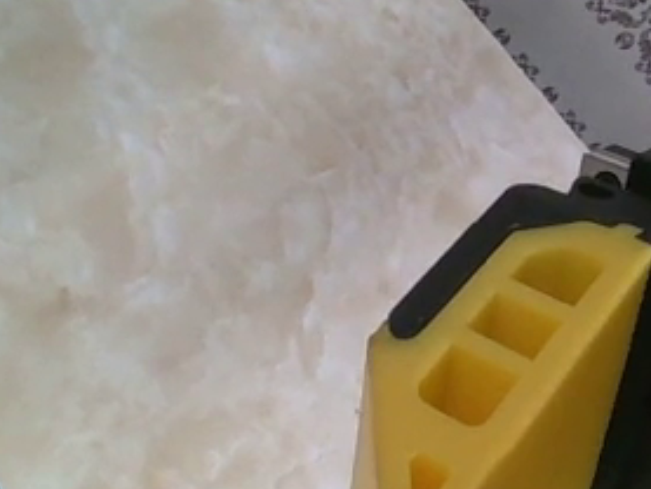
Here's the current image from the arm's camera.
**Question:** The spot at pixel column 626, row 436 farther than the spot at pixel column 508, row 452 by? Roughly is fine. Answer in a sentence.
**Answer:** Depth difference is 46 mm.

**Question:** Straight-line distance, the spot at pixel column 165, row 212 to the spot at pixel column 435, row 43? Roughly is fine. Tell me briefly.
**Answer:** Estimated: 256 mm.

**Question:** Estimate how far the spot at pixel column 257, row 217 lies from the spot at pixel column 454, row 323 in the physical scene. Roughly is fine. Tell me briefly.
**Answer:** Straight line: 336 mm.

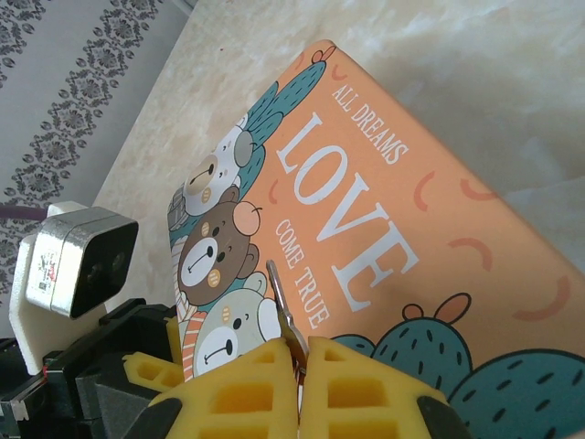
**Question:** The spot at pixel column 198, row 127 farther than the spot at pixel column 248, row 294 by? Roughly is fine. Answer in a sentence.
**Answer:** Depth difference is 272 mm.

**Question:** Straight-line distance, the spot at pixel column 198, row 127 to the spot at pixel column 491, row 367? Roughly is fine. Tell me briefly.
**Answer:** Estimated: 390 mm.

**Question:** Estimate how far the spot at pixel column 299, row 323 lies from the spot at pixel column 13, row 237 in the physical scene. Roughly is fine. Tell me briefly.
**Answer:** Straight line: 653 mm.

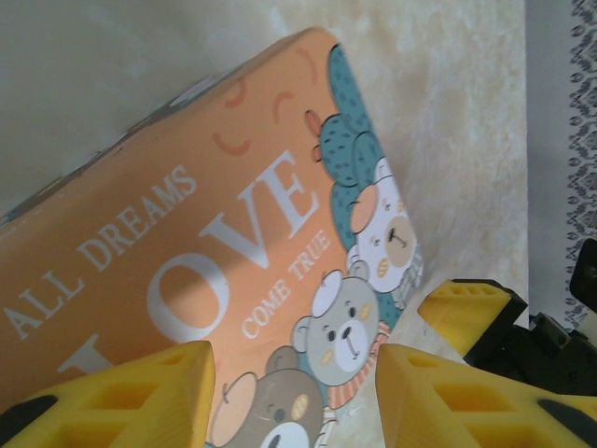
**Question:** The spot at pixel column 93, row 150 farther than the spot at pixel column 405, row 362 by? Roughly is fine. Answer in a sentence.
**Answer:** Depth difference is 66 mm.

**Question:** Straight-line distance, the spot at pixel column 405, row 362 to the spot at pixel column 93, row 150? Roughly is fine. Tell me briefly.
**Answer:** Estimated: 136 mm.

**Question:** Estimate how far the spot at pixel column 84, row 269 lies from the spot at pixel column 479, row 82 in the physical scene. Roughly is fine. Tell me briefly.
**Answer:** Straight line: 429 mm.

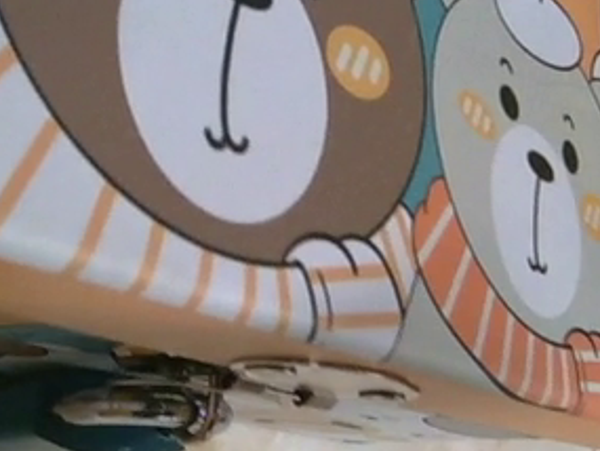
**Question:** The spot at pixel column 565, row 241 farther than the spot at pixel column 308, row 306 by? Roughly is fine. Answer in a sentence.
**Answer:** Depth difference is 33 mm.

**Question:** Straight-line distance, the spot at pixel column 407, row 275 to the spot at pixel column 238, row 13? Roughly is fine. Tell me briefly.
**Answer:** Estimated: 29 mm.

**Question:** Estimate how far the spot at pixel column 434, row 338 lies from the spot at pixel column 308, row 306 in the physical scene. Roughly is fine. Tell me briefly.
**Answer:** Straight line: 17 mm.

